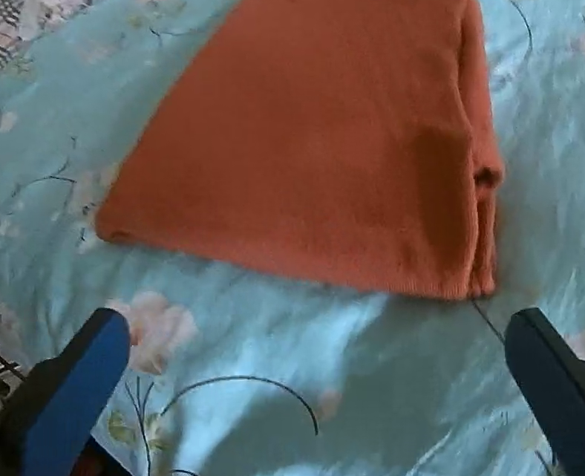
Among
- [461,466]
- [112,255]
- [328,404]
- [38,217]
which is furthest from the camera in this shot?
[38,217]

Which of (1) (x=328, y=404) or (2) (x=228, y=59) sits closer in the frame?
(1) (x=328, y=404)

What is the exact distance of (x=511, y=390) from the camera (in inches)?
6.86

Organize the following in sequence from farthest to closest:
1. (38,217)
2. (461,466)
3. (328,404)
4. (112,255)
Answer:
(38,217) → (112,255) → (328,404) → (461,466)

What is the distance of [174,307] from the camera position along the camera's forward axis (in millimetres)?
263

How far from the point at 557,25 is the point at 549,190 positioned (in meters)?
0.21

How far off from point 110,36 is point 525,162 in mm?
509

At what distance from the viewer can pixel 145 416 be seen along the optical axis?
0.781 feet

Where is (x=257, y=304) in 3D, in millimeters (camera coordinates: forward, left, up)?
(252, 19, -37)

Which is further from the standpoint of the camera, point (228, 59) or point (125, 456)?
point (228, 59)

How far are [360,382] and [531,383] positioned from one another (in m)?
0.13

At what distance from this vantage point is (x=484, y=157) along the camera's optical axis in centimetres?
22.4

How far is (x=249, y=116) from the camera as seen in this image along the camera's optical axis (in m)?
0.30

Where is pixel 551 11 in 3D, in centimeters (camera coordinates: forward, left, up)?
(34.3, -24.4, 20.8)

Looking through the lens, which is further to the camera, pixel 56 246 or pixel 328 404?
pixel 56 246

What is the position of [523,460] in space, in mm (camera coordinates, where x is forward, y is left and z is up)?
(153, -90, -93)

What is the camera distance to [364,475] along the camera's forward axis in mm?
178

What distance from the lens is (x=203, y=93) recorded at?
32.4 centimetres

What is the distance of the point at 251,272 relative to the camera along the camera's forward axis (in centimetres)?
26.5

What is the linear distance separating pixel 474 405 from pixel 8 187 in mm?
420

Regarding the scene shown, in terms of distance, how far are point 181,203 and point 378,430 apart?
16.9cm

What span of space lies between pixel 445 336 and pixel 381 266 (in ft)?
0.15

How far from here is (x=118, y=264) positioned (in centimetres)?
28.8
